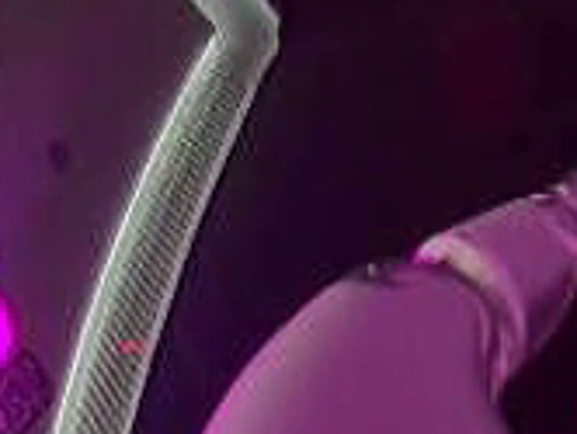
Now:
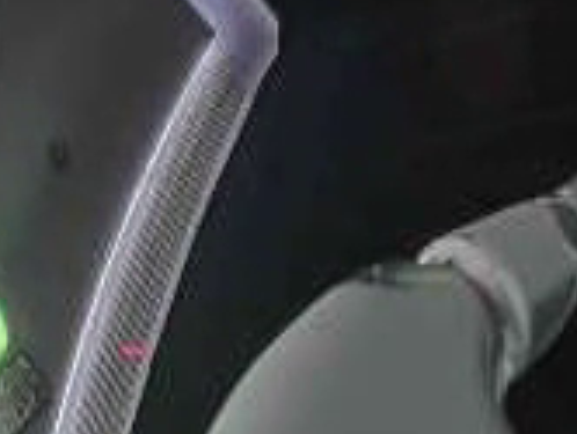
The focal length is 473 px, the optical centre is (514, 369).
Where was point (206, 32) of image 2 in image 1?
[207, 30]
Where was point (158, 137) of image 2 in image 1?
[158, 134]
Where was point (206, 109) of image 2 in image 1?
[206, 106]
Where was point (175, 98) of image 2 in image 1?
[175, 96]
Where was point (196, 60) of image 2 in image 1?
[196, 58]
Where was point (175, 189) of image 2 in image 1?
[175, 186]
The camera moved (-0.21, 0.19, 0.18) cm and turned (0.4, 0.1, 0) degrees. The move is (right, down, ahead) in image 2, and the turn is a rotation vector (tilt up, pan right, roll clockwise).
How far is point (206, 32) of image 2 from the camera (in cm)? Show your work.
Same point in image 1: (207, 30)
Lens distortion: too large to triangulate
Depth by eye ≈ 133.3 cm
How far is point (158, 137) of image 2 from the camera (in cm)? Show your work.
Same point in image 1: (158, 134)
Lens distortion: too large to triangulate
Depth by eye ≈ 120.0 cm
